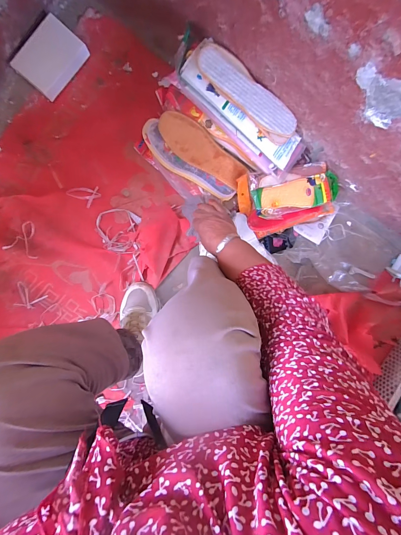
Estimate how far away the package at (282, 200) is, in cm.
62.6
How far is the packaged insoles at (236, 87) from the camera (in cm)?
54.2
